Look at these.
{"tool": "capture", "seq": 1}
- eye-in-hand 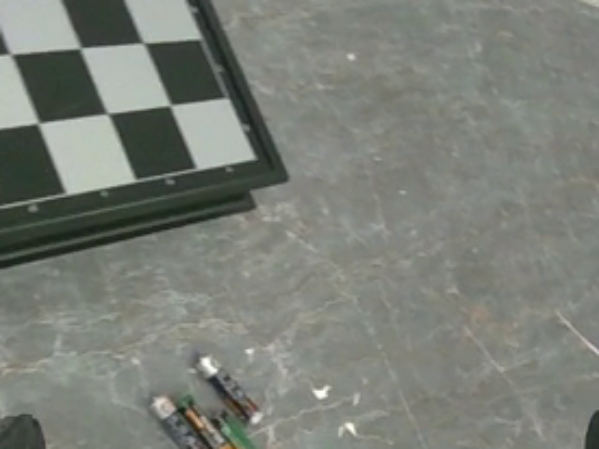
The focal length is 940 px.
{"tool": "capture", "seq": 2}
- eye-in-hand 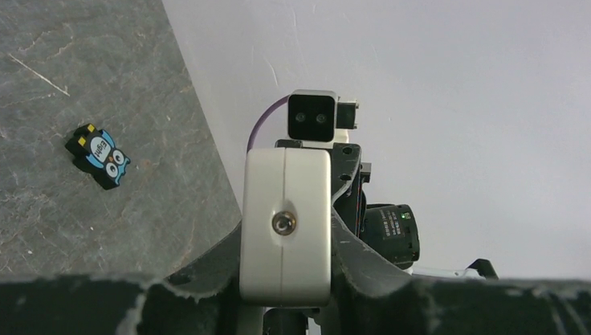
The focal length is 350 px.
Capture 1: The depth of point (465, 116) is 65.8 centimeters.
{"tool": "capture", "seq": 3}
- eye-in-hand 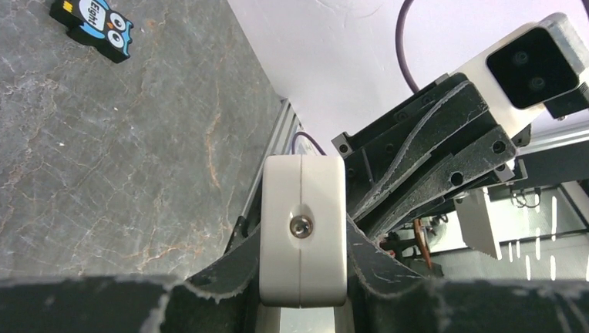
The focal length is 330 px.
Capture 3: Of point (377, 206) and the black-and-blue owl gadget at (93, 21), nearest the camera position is point (377, 206).
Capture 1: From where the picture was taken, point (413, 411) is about 52.5 centimeters away.
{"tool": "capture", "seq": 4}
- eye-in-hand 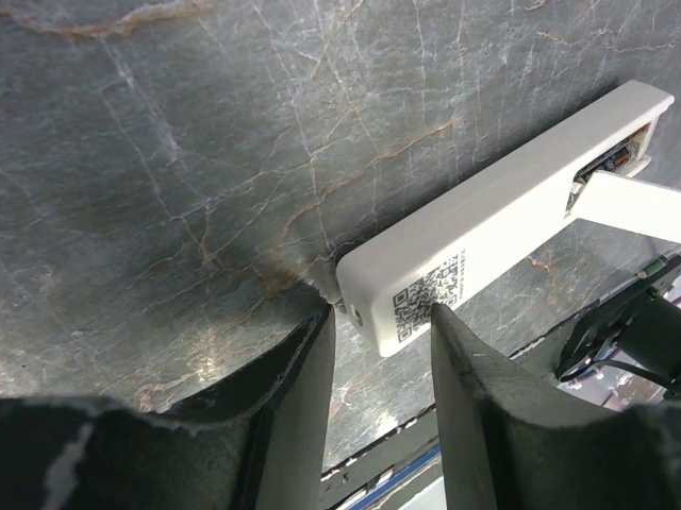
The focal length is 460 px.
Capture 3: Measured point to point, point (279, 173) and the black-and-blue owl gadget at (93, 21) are 34.0 centimeters apart.
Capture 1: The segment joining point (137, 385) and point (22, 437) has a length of 31.3 centimeters.
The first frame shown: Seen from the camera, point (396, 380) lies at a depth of 52.7 centimeters.
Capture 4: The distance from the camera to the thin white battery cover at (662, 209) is 15.3 centimeters.
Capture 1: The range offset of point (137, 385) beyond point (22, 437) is 30.7 centimeters.
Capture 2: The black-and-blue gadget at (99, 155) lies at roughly 39.3 centimeters from the camera.
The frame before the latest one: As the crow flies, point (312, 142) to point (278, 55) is 24.0 centimeters.
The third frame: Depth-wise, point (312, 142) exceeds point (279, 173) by 78.5 centimeters.
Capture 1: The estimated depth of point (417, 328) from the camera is 55.3 centimeters.
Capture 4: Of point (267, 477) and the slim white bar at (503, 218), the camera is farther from the slim white bar at (503, 218).
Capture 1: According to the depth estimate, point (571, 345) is 62.0 centimeters from the camera.
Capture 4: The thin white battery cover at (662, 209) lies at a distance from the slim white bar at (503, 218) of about 6.6 centimeters.
